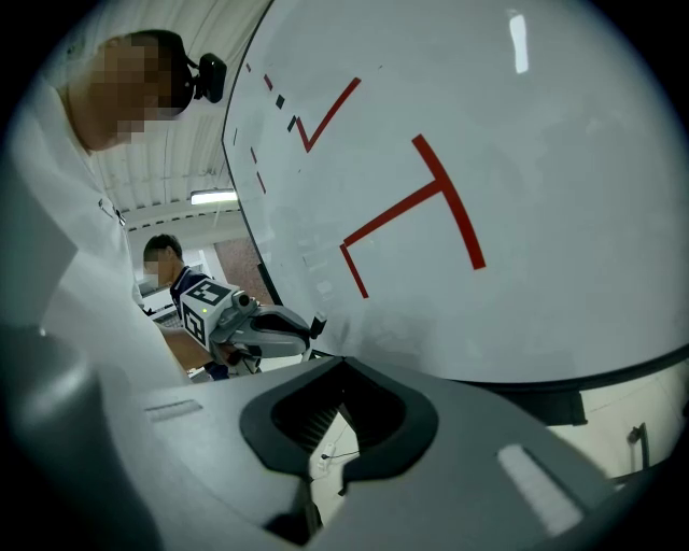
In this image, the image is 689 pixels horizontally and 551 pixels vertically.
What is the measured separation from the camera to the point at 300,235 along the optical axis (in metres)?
0.28

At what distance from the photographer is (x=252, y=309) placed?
23.6 centimetres

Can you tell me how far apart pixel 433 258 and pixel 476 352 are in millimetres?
113

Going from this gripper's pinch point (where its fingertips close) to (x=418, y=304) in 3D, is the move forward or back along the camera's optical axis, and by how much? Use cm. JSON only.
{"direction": "forward", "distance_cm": 6.3}

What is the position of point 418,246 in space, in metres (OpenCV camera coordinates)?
(0.069, -0.027, 0.148)

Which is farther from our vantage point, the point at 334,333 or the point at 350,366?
the point at 334,333

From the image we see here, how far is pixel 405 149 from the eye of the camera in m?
0.12

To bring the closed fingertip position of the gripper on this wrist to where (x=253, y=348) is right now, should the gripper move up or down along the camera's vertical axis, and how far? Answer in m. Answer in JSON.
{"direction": "down", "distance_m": 0.040}

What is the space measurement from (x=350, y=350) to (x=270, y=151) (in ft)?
1.38

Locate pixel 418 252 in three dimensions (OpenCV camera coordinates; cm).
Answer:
(7.0, -2.2, 15.0)

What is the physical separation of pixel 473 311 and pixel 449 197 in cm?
10.6

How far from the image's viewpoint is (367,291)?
0.709ft

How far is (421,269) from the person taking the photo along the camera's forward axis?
0.504 ft

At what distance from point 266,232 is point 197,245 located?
276.6 cm

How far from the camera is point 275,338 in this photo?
0.618 feet

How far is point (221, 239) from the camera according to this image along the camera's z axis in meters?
2.36

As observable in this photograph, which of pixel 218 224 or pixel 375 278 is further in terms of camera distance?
pixel 218 224

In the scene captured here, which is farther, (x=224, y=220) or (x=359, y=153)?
(x=224, y=220)

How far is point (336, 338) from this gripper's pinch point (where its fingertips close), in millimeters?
236

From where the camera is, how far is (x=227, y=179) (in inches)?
70.69

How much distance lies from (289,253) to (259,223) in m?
0.16

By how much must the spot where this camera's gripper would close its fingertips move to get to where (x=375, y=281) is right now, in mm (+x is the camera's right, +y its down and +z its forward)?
(43, -45, 95)

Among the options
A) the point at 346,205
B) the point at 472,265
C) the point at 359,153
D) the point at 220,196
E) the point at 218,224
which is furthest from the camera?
the point at 218,224

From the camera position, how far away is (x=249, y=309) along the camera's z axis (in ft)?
0.76

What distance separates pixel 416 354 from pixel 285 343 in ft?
0.56

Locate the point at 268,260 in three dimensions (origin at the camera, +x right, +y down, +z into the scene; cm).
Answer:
(-22.3, -4.1, 44.1)

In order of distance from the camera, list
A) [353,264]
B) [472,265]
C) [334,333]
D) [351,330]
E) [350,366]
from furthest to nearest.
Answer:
[334,333] > [351,330] > [353,264] > [472,265] > [350,366]
